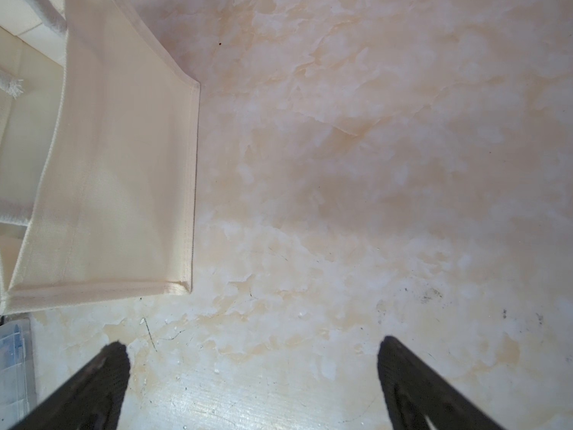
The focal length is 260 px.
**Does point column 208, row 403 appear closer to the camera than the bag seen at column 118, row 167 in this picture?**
no

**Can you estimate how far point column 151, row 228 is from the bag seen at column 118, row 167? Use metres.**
~0.059 metres

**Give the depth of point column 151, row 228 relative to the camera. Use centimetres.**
~22.1 centimetres

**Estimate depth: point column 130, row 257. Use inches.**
~7.8 inches

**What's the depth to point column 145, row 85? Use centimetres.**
~21.4 centimetres

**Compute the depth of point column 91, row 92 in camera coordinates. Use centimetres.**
~16.1 centimetres

